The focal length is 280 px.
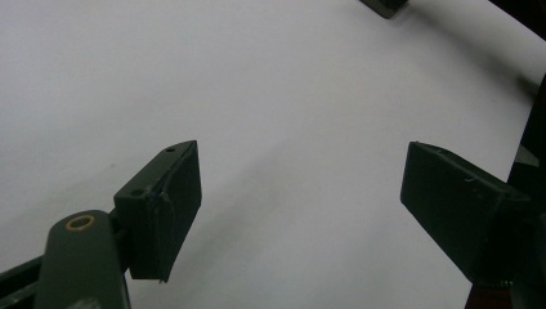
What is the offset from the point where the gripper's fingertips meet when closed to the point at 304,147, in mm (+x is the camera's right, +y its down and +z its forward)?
(11, -7, 73)

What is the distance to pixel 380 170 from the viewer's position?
195 millimetres

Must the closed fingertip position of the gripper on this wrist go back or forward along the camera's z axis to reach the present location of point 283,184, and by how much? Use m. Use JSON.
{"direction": "forward", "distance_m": 0.054}

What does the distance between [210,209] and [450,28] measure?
37.1 centimetres

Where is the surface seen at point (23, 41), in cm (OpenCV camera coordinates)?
(-14.4, -6.5, 16.0)

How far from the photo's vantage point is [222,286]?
127 mm

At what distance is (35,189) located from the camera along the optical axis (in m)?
0.12

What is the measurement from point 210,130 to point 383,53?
199 millimetres

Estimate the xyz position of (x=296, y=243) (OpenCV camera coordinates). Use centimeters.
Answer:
(1.3, 4.8, 14.9)

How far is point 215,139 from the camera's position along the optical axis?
166 millimetres

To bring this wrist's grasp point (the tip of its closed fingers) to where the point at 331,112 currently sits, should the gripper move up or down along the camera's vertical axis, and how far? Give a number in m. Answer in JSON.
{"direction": "up", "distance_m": 0.033}

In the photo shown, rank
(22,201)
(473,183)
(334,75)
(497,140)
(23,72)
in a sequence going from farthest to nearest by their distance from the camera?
(497,140), (334,75), (23,72), (22,201), (473,183)

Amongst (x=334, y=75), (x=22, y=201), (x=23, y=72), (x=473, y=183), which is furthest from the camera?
(x=334, y=75)

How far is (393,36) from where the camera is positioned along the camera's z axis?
0.30m

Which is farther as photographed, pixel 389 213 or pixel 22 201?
pixel 389 213

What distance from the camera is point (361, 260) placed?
156mm

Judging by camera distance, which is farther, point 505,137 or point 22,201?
point 505,137

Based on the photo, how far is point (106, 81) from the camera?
163mm

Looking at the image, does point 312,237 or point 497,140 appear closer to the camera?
point 312,237

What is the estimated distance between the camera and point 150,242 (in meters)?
0.07

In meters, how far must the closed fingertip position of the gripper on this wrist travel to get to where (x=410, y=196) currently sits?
0.04

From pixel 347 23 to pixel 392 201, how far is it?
0.19 metres

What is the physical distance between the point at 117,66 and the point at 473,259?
0.643 ft

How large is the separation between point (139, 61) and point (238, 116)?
7.3 centimetres

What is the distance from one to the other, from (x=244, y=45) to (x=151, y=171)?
0.555 feet

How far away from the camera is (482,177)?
0.07 meters

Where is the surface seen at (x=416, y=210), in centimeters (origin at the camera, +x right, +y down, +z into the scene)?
(4.8, 1.9, 9.3)
